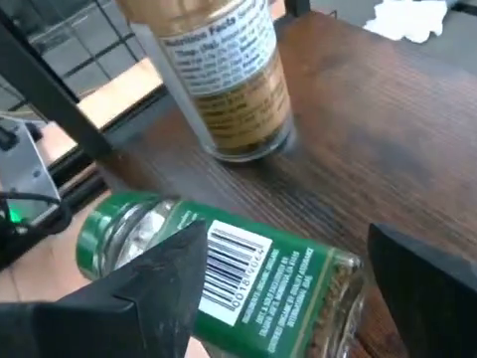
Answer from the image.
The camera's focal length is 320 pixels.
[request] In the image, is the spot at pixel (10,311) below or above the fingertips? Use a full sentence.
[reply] The spot at pixel (10,311) appears below the fingertips in the image.
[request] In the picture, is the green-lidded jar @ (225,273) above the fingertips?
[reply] No.
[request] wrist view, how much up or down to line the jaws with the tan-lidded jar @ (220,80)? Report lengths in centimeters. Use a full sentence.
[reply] In the wrist view, the vertical jog that puts the tool tip in line with the tan-lidded jar @ (220,80) is 4.8 centimetres up.
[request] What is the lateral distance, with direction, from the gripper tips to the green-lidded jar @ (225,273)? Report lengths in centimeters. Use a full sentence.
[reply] The left/right displacement of the green-lidded jar @ (225,273) relative to the tool tip is 2.1 centimetres to the left.
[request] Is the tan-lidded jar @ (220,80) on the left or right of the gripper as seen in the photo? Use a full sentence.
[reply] To bring the tool in line with the tan-lidded jar @ (220,80), nudge it left.
